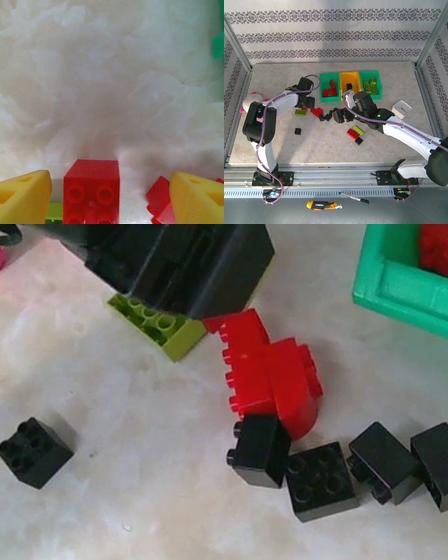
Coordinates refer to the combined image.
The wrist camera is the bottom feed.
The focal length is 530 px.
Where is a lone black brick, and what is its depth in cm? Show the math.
Position in the image: (35, 451)
Edge pixels: (13, 474), (54, 431)
Size in pixels = √((54 - 13)² + (474 - 431)²) = 59 px
Real size ≈ 3.5 cm
Distance from the camera = focal length · real size / size in pixels = 530 · 3.5 / 59 = 31.4 cm
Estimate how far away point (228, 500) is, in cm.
29.9
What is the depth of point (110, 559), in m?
0.303
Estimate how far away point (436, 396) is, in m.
0.293
